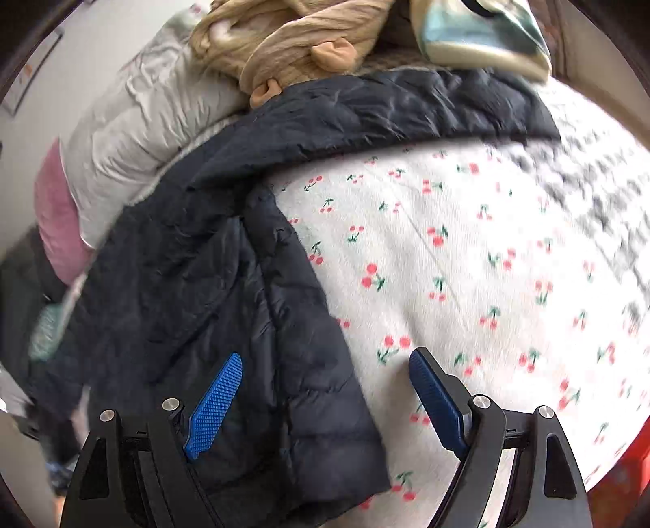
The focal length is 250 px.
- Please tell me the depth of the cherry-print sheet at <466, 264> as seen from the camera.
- The estimated depth of the cherry-print sheet at <466, 264> from the camera is 0.117 meters.
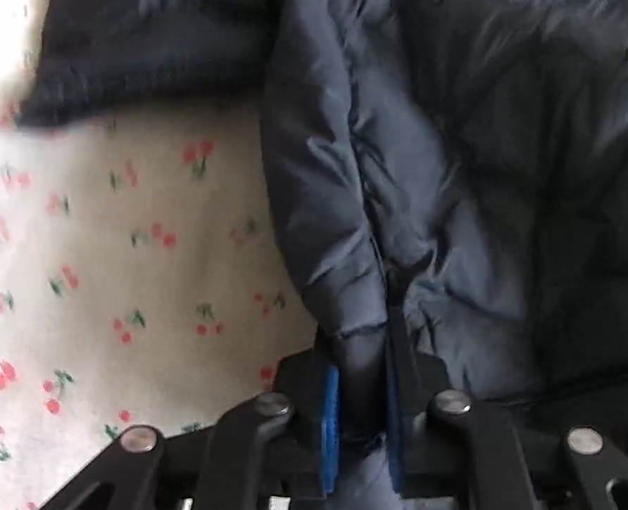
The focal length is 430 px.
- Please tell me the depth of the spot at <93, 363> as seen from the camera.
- The estimated depth of the spot at <93, 363> from the camera is 0.160 meters.
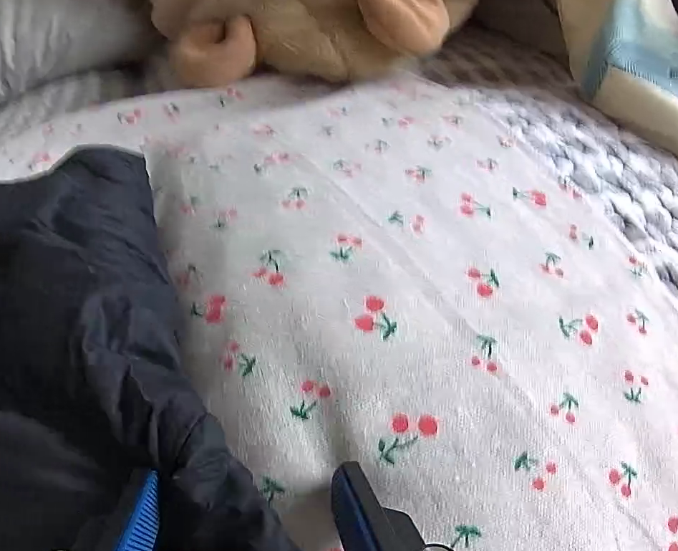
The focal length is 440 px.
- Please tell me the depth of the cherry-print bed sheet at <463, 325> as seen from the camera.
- The estimated depth of the cherry-print bed sheet at <463, 325> from the camera is 0.144 meters.
